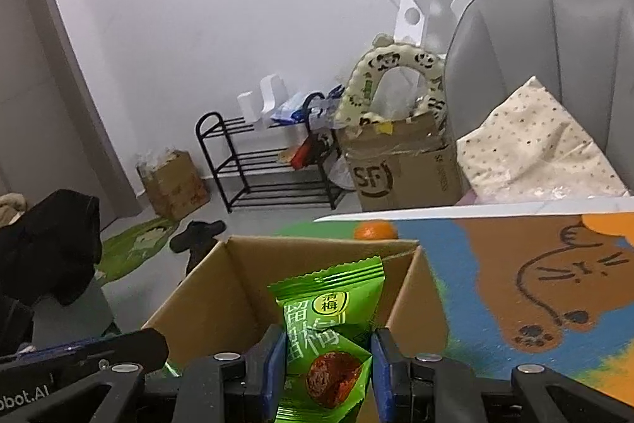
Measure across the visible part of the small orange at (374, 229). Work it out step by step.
Real span: about 4.0 cm
Edge pixels: (354, 230), (395, 229)
Span in pixels = sqrt((395 - 354)^2 + (230 - 229)^2) = 41 px
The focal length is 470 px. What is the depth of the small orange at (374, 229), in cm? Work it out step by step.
Distance = focal length * real span / span in pixels = 470 * 4.0 / 41 = 45.9 cm
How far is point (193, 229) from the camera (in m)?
2.221
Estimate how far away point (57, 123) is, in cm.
236.6
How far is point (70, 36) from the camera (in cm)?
226.3
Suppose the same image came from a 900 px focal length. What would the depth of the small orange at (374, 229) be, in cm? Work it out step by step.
Distance = focal length * real span / span in pixels = 900 * 4.0 / 41 = 87.8 cm
